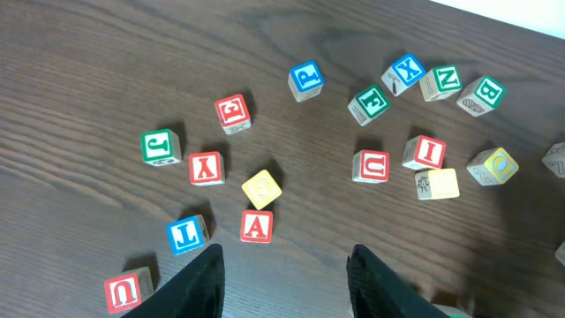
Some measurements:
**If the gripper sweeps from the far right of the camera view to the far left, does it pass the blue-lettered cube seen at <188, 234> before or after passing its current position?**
after

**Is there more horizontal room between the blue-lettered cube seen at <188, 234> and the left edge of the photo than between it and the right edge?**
no

